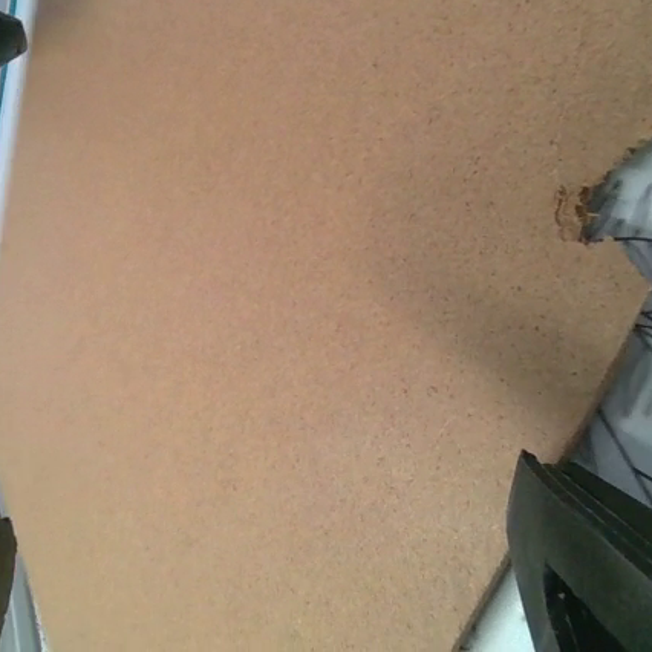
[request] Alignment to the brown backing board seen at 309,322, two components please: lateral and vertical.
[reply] 0.9 centimetres right and 0.1 centimetres up
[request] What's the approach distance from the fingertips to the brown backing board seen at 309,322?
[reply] 6.0 centimetres
